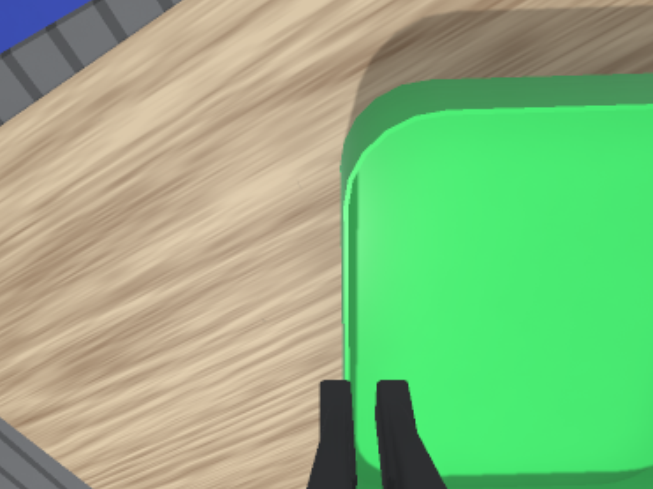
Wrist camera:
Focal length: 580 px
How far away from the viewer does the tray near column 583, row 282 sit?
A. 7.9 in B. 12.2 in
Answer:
B.
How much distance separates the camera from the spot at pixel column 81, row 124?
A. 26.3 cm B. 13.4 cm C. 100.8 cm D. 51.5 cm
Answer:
A.
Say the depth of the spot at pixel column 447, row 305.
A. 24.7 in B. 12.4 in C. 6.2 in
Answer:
B.
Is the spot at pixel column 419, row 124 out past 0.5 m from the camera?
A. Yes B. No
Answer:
B.
